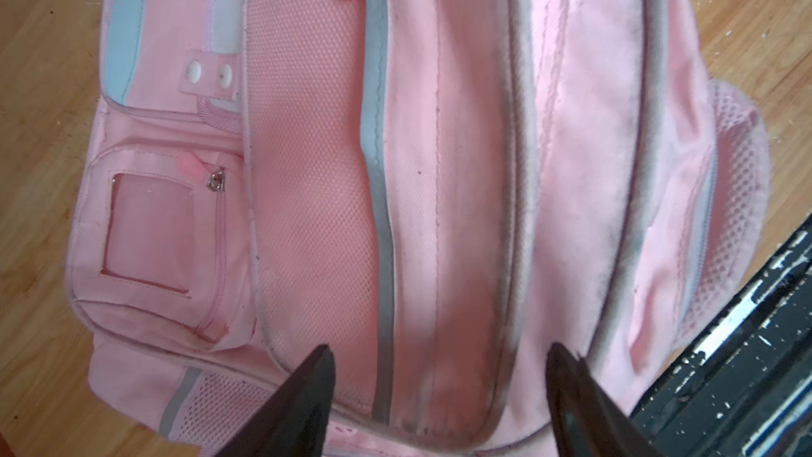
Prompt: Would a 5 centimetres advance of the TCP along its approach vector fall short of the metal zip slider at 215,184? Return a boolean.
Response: True

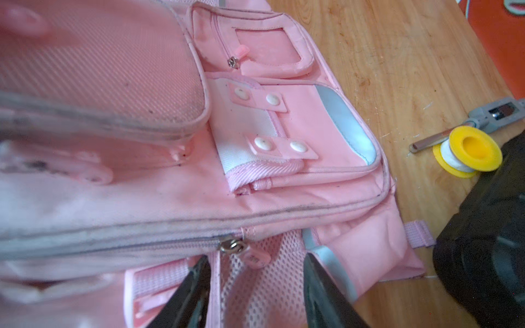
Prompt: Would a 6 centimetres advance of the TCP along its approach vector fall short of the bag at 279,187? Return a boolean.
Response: False

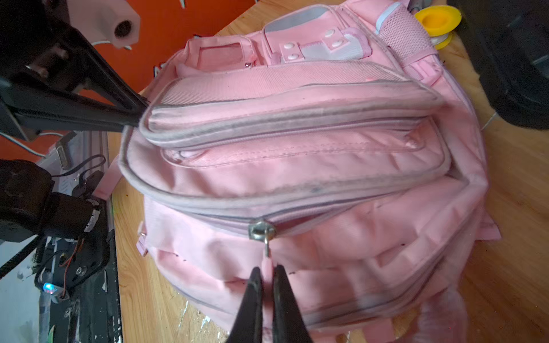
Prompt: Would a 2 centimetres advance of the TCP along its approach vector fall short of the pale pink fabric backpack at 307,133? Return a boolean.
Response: True

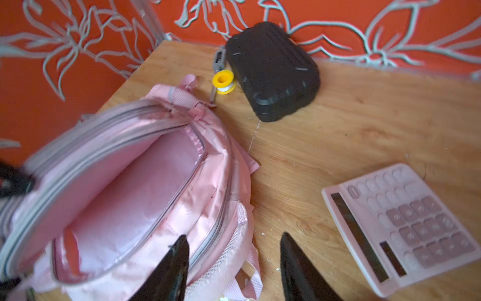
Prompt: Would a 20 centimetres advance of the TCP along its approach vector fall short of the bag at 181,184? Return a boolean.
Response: False

